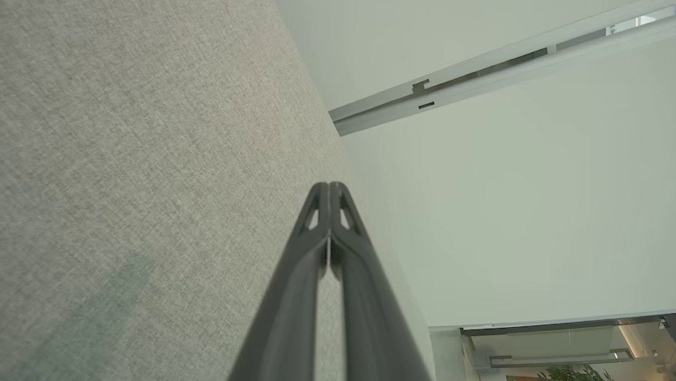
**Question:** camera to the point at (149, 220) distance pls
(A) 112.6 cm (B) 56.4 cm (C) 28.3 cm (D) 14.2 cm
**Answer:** (D)

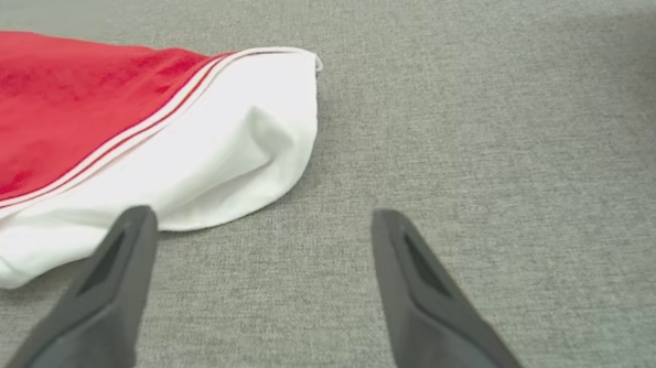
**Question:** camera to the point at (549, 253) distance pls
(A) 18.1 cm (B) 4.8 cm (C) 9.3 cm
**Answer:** (A)

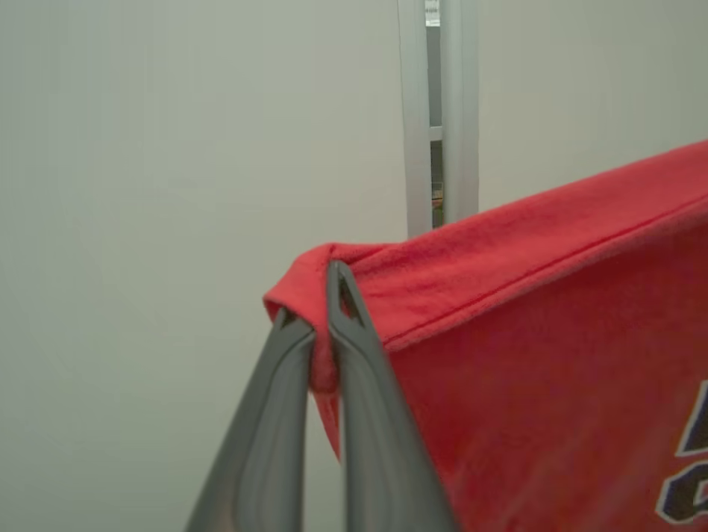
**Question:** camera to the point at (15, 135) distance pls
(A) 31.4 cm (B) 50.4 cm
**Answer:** (A)

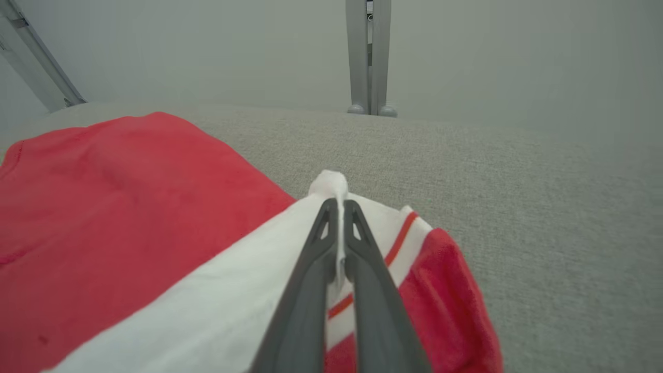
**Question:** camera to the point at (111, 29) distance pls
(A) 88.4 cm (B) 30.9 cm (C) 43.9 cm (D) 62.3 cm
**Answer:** (D)

